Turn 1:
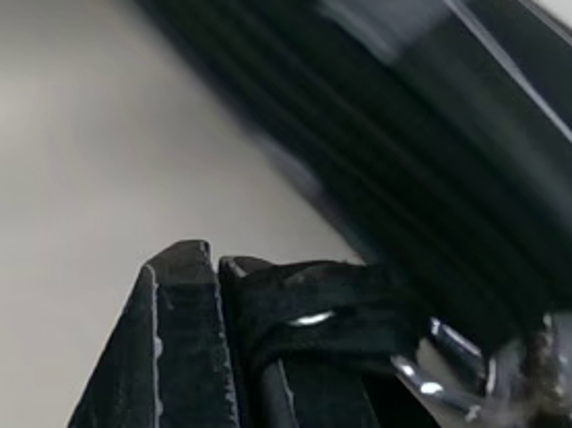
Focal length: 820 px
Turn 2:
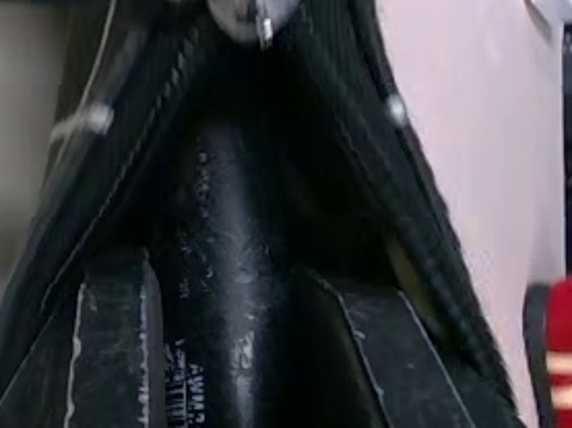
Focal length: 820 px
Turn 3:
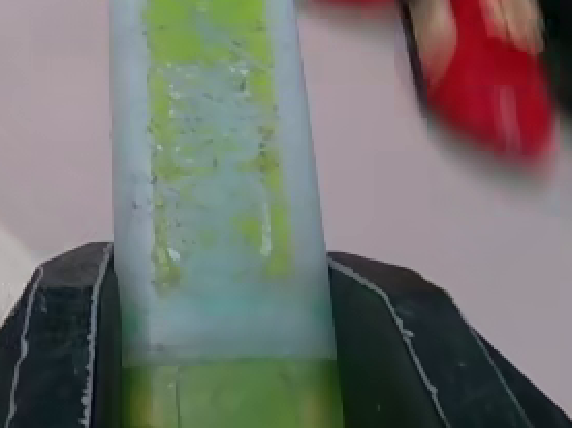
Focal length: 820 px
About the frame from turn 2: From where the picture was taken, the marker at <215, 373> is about 8.3 cm away.
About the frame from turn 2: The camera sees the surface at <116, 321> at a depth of 7.5 cm.
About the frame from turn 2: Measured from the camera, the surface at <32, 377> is 6.9 cm away.
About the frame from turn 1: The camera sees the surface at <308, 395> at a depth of 6.8 cm.
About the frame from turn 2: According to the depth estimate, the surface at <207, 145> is 9.1 cm from the camera.
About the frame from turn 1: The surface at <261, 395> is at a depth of 7.0 cm.
